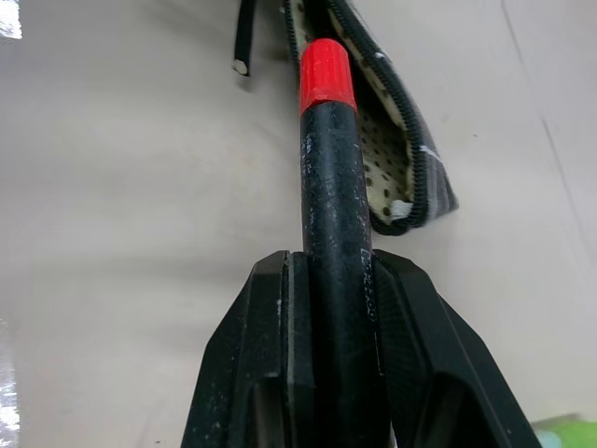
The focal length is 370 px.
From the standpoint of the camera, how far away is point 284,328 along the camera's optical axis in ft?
0.215

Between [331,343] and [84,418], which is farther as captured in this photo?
[84,418]

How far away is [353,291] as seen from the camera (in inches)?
3.07

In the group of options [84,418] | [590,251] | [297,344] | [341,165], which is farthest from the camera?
[590,251]

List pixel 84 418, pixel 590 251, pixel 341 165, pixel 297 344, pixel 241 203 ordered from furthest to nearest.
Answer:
pixel 590 251
pixel 241 203
pixel 84 418
pixel 341 165
pixel 297 344

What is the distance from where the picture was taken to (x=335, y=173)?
0.094m

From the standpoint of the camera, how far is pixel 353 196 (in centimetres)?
9.2

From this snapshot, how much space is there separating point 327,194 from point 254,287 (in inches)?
1.21

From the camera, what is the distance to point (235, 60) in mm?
203

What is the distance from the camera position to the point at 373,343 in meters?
0.073

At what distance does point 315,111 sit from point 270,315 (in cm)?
6.2

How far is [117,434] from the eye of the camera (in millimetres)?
150

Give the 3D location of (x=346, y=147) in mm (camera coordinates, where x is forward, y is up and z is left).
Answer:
(98, 20, -14)

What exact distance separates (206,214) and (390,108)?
3.98 inches

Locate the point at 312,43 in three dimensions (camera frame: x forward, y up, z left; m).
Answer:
(0.117, 0.057, -0.006)

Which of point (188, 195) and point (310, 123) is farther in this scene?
point (188, 195)

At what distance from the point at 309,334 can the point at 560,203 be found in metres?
0.297

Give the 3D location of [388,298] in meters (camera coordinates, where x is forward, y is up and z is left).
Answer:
(0.072, -0.015, -0.019)

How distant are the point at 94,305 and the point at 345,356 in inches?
5.17

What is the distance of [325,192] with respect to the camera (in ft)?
0.302

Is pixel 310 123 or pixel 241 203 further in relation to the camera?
pixel 241 203

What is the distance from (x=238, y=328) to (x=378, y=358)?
0.093ft

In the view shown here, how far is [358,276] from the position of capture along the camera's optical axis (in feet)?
0.263
